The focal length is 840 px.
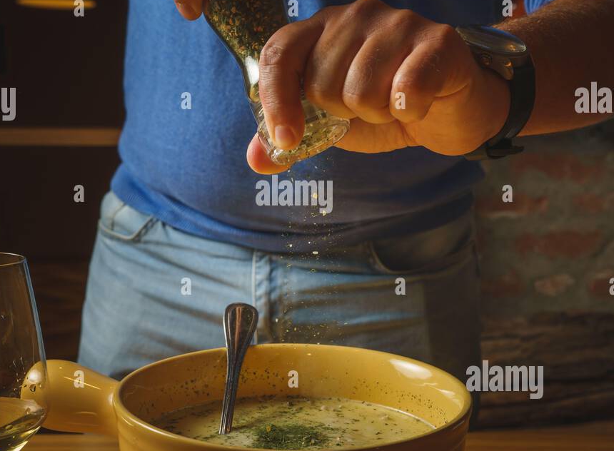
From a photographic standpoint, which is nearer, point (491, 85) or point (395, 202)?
point (491, 85)

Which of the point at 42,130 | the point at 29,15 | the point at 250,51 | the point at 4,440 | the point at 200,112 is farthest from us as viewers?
the point at 29,15

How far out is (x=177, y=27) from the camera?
1.03 metres

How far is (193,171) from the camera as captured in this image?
100cm

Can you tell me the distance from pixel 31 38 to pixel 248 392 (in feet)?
17.7

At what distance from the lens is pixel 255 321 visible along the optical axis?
0.68 metres

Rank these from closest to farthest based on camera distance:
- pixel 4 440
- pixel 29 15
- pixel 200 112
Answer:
pixel 4 440, pixel 200 112, pixel 29 15

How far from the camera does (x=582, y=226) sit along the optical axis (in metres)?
2.43

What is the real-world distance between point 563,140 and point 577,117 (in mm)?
1627

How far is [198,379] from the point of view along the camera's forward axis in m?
0.68

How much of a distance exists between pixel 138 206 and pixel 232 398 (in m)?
0.49

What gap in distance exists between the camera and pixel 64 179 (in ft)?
18.5

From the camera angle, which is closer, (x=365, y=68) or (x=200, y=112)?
(x=365, y=68)

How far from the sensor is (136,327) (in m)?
1.08

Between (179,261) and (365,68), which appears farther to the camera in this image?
(179,261)

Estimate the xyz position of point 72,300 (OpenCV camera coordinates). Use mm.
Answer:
(-1167, 371, 4169)

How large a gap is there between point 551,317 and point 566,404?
24cm

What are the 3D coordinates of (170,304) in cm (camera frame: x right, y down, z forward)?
(-17, 10, 106)

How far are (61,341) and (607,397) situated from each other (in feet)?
7.60

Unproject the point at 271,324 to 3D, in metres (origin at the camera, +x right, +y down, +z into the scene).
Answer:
(-0.04, 0.12, 1.00)

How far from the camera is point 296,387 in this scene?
723mm

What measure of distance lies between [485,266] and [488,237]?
8 centimetres

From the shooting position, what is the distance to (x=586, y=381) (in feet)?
7.41
